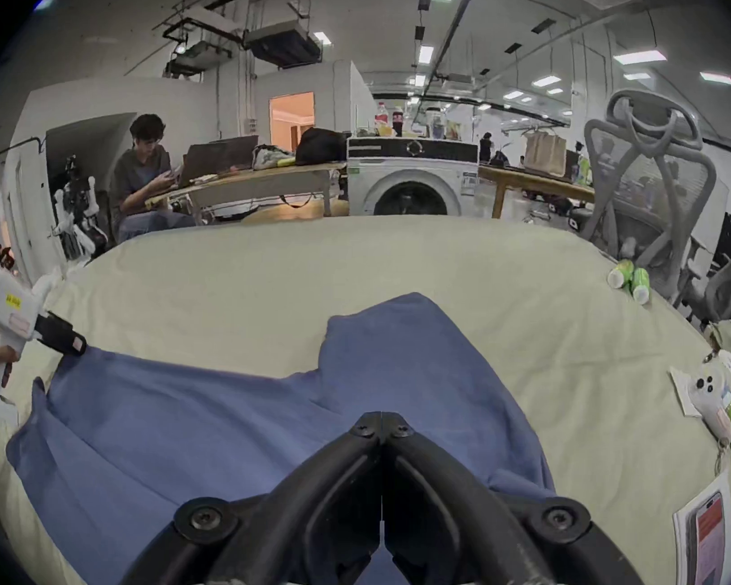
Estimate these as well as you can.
I want the one farther from the camera, the spot at pixel (487, 196) or the spot at pixel (529, 422).
spot at pixel (487, 196)

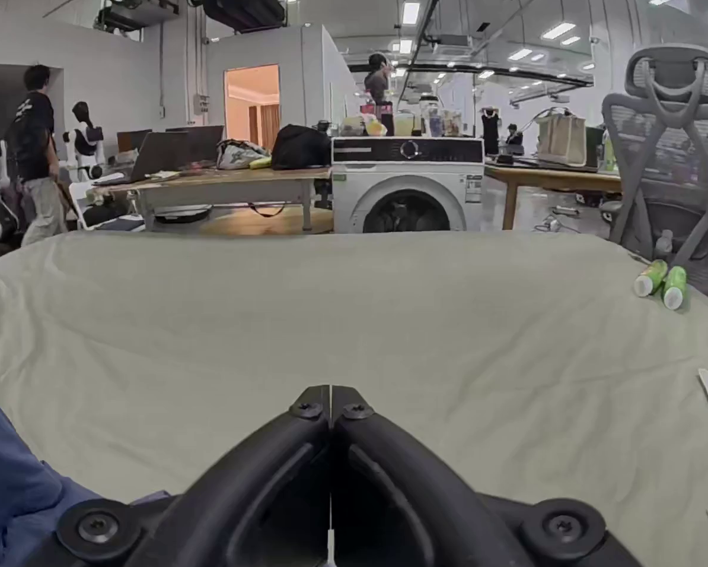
I want the one farther from the camera, the spot at pixel (274, 31) or the spot at pixel (245, 409).
spot at pixel (274, 31)

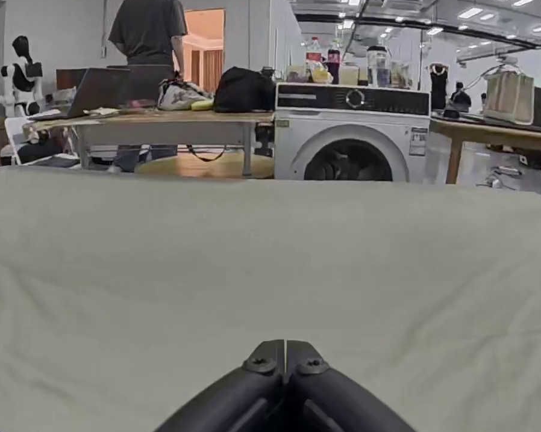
I want the one farther from the camera, the spot at pixel (236, 209) or the spot at pixel (8, 8).
spot at pixel (8, 8)

